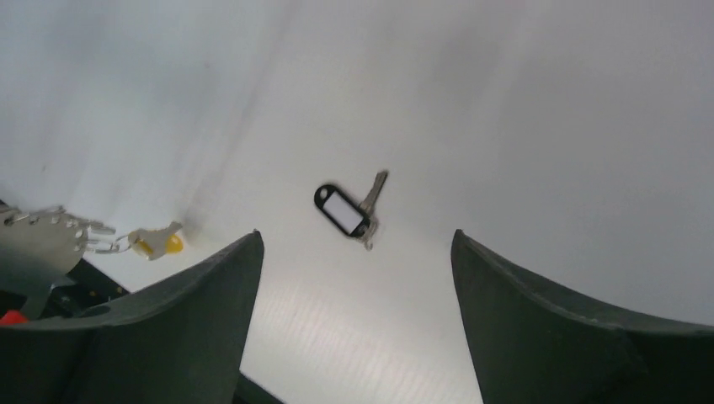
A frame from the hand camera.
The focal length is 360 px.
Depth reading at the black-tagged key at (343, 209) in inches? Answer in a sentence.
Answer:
I'd say 10.4 in.
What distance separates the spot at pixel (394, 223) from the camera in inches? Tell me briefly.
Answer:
10.0 in.
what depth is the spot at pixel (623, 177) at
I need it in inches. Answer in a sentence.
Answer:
The camera is 8.8 in from the spot at pixel (623, 177).
